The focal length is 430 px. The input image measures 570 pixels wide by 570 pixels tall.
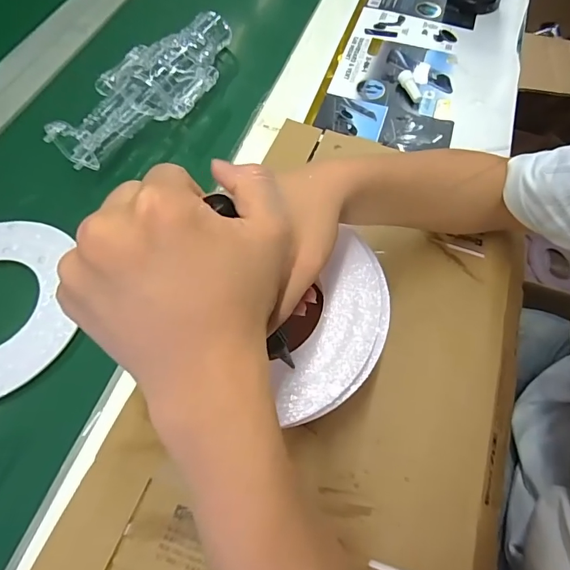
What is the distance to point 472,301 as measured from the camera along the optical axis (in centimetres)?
44.0

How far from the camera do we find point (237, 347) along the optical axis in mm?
215

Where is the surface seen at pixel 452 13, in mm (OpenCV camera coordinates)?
(286, -462, 651)

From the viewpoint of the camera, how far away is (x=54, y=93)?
2.135ft

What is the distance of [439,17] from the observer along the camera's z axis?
635mm

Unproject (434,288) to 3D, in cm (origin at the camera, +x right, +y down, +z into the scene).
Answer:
(16.4, 0.3, 44.9)

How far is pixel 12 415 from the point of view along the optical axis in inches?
19.00

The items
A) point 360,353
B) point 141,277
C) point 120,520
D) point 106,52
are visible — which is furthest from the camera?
point 106,52

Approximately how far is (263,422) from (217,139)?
1.733ft

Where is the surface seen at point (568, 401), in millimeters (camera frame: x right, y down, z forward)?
(323, 131, 462)

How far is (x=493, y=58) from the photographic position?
0.583 m

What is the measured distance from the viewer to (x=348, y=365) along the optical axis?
0.339 m

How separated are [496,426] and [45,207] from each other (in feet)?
1.776

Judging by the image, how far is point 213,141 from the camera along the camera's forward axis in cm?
65.4

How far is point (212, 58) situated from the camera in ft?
1.996

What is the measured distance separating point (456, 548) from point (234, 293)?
30.9 cm

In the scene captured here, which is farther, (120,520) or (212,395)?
(120,520)

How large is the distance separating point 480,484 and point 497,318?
0.519ft

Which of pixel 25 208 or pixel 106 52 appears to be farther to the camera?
pixel 106 52

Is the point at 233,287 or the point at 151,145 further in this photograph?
the point at 151,145

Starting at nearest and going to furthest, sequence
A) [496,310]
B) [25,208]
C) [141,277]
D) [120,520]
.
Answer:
[141,277]
[120,520]
[496,310]
[25,208]

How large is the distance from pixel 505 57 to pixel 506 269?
366 mm

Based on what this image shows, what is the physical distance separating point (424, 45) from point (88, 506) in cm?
69.3
